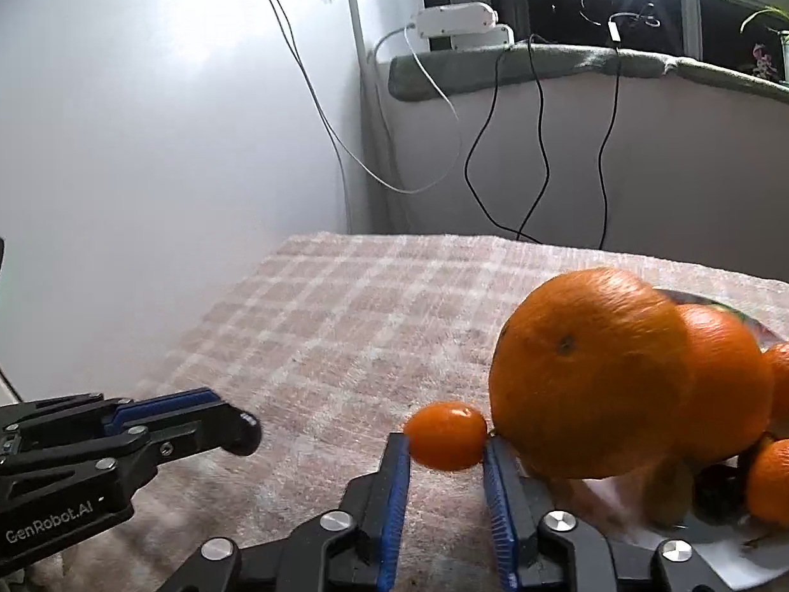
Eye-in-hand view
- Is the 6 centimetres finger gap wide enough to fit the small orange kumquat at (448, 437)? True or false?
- True
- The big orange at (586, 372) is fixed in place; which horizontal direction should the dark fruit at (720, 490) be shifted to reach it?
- Left
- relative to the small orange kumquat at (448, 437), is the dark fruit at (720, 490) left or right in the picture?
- Right
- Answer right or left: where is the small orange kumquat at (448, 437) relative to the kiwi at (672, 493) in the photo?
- Left
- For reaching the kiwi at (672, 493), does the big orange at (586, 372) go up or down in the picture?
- Down
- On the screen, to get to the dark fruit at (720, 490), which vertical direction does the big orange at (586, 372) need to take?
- Down
